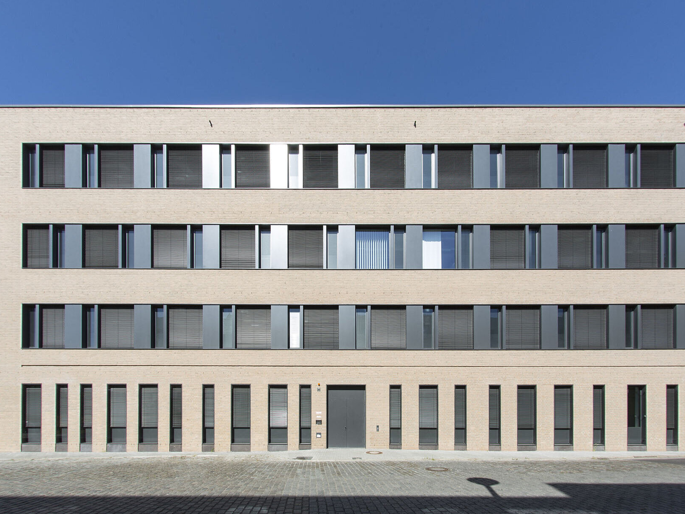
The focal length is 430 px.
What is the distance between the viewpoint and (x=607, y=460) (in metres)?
17.6

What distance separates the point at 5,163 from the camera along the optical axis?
2139 cm

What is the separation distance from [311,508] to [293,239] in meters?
12.3

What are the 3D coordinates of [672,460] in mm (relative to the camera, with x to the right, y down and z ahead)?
(14213, 8727, 17624)

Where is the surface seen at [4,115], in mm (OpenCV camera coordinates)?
(-16361, -6866, 21605)

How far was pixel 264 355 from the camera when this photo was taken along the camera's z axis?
2036 centimetres

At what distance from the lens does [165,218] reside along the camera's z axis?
21.0 metres

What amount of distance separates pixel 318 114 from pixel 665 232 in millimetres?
17945

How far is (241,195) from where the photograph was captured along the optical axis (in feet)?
68.8

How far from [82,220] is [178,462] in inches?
477

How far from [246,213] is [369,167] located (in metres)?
6.41

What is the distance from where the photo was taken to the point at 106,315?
2102 cm

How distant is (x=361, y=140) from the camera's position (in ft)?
68.9

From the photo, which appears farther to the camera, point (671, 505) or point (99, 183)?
point (99, 183)

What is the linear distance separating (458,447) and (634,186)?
49.9 feet

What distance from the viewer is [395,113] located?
2100cm

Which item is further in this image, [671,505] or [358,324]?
[358,324]

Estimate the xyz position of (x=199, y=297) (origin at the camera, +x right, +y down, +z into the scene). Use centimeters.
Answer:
(-674, 193, 2065)

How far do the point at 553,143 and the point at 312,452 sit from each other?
18582mm

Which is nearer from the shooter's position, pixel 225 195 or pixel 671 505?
pixel 671 505

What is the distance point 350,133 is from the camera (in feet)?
69.0
